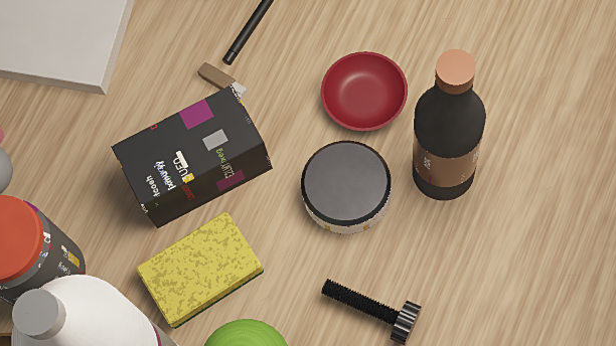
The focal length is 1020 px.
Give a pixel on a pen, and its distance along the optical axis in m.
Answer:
(256, 17), 1.048 m

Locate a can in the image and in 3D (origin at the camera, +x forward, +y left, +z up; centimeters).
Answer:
(346, 187), at (95.2, -3.6, -1.4)

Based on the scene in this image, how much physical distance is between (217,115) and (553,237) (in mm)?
333

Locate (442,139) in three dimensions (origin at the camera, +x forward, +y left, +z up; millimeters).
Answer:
(840, -110, 28)

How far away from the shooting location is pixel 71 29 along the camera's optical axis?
104.7cm

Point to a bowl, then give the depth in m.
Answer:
[363,91], 1.018 m

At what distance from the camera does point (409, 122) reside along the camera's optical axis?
1.006m

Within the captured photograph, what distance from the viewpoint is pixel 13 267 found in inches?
33.48

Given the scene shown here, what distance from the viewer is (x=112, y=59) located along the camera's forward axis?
104.3 cm

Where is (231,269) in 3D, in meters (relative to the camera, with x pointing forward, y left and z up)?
(0.945, 0.071, -0.089)

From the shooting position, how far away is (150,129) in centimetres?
94.8

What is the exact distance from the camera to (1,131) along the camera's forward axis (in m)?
1.032

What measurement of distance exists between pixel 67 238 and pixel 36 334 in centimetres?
30.8

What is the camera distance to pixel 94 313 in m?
0.691

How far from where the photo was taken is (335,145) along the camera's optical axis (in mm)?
967
